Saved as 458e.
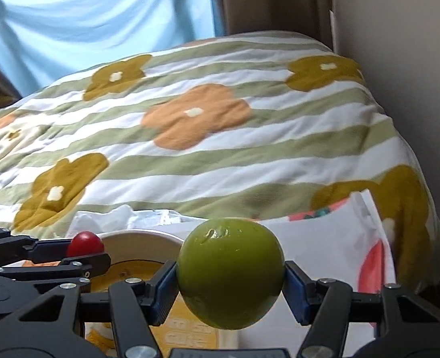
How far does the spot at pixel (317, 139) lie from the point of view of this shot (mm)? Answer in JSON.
{"answer_mm": 603}
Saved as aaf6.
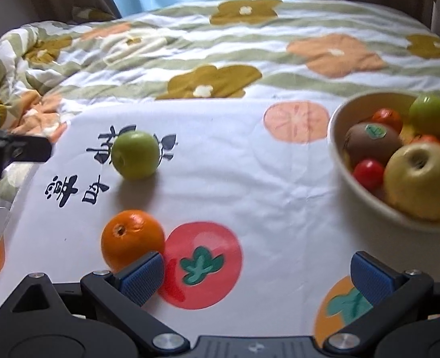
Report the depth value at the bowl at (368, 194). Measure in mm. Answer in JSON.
{"answer_mm": 224}
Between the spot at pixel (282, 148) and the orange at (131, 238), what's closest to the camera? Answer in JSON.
{"answer": "orange at (131, 238)"}
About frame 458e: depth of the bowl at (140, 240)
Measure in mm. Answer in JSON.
{"answer_mm": 262}
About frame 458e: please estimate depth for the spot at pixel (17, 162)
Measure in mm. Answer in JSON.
{"answer_mm": 809}
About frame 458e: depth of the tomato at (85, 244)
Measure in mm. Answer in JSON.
{"answer_mm": 219}
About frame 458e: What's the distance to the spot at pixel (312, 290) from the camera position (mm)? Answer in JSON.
{"answer_mm": 96}
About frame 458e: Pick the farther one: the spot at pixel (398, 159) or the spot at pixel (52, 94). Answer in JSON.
{"answer": "spot at pixel (52, 94)"}
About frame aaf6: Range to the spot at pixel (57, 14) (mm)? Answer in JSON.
{"answer_mm": 1361}
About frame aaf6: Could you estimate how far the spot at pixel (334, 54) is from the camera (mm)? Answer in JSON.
{"answer_mm": 762}
